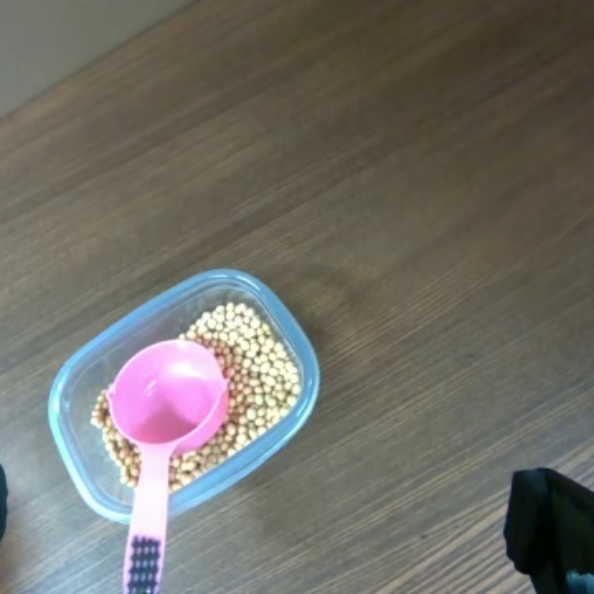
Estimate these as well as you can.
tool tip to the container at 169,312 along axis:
23.8 cm
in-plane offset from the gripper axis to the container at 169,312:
left by 6.4 cm / down by 8.2 cm
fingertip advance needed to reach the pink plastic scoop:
23.0 cm
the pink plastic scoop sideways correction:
left by 6.6 cm
